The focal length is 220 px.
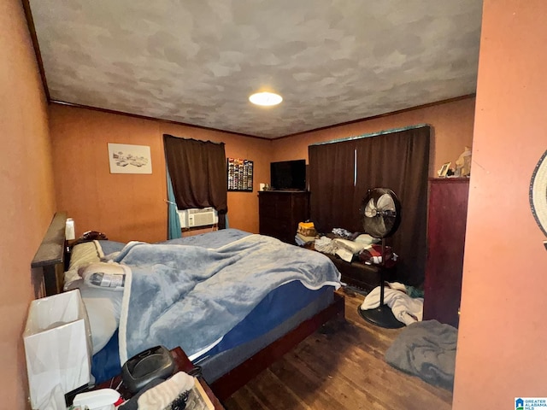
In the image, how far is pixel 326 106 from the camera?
2723mm

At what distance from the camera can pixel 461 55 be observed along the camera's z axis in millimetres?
1638

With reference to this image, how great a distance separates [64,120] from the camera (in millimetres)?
2594

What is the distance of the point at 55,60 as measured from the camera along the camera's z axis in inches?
65.5

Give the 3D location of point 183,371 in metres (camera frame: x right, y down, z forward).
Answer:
(-0.36, 0.66, 0.88)

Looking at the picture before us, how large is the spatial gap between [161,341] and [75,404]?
459 millimetres

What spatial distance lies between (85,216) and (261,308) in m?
2.64

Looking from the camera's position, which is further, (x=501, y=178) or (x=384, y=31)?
(x=384, y=31)

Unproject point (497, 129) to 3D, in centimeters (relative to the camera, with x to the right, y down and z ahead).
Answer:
(86, -29, 85)

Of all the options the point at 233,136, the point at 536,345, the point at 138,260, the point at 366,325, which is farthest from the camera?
the point at 233,136

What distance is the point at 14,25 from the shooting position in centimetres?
95

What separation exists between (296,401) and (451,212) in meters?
1.88

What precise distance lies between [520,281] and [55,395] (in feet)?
5.43

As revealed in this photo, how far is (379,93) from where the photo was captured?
234cm

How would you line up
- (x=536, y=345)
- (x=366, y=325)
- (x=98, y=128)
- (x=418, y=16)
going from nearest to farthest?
(x=536, y=345) < (x=418, y=16) < (x=366, y=325) < (x=98, y=128)

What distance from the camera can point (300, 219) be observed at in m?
4.12

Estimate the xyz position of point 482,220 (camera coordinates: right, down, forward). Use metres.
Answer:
(0.85, 0.06, 0.91)

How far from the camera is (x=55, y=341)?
713 millimetres

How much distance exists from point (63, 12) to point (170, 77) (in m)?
0.79

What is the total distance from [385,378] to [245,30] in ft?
8.28

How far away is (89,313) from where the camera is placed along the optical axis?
1.05 m

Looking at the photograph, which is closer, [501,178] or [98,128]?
[501,178]

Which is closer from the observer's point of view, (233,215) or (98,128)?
(98,128)
